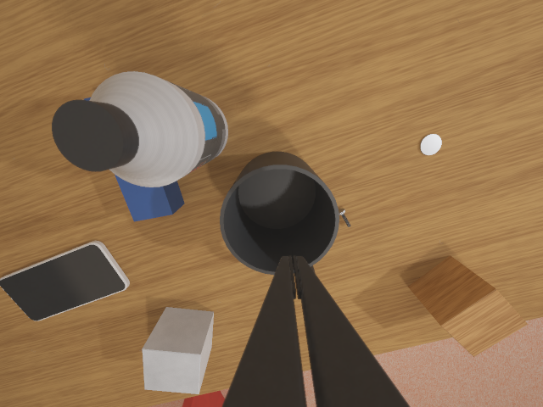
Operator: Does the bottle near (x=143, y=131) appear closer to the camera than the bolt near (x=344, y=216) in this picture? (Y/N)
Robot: Y
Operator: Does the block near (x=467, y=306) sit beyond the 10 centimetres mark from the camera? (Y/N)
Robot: Y
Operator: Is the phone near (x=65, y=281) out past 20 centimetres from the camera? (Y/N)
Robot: Y
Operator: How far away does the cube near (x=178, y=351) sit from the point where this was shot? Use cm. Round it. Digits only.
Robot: 26
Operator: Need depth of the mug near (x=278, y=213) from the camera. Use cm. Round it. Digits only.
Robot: 27
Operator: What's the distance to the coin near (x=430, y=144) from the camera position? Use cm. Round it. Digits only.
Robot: 25
